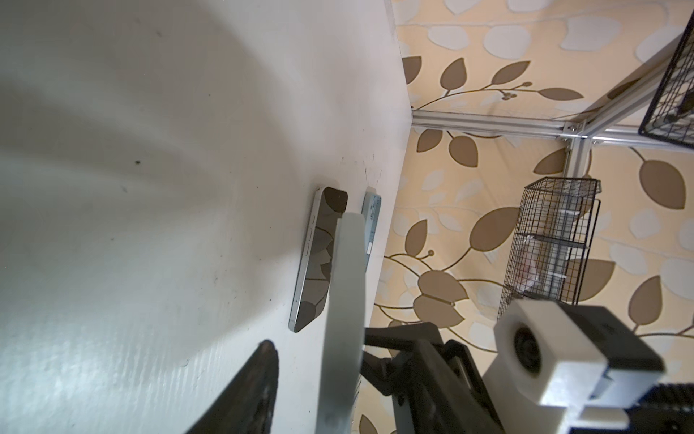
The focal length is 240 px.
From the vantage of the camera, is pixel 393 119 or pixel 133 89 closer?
pixel 133 89

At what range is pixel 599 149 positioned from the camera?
58.8 cm

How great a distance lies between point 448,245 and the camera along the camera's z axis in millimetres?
695

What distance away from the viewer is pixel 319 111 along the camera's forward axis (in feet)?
0.73

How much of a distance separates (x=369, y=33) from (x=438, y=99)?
16.01 inches

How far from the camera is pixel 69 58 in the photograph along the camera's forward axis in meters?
0.08

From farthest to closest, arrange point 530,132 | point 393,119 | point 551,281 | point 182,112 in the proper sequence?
point 530,132 → point 551,281 → point 393,119 → point 182,112

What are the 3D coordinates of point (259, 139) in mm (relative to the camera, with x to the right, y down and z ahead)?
(-57, -48, 159)

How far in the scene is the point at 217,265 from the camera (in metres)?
0.15

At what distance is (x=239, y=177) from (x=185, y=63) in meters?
0.06

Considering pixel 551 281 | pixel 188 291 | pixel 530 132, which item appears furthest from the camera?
pixel 530 132

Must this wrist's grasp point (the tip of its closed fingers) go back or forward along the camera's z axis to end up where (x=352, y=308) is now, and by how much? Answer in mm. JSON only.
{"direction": "back", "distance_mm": 23}

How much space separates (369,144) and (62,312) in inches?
13.62

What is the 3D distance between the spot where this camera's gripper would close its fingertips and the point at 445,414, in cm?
4.1

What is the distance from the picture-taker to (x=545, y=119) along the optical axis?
1.969ft

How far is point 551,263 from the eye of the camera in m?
0.58

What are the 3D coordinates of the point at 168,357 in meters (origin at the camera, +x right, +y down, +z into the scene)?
(-0.095, 0.070, 0.129)

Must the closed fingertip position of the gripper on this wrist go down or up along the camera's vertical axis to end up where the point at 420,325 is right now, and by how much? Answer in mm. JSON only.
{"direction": "down", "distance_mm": 24}

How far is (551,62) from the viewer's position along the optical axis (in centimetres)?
42.8

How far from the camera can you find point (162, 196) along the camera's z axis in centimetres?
10.9

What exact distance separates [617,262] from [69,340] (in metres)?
0.88

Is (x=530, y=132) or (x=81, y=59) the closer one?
(x=81, y=59)

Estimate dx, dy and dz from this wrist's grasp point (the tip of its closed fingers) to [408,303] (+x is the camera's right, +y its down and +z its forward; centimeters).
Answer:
(18.5, 18.9, 62.7)

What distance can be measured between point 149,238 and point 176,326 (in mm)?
51

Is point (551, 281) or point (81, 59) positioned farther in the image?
point (551, 281)

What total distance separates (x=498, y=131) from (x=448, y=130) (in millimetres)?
128

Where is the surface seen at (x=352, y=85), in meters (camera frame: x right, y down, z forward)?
(0.007, -0.141, 0.277)
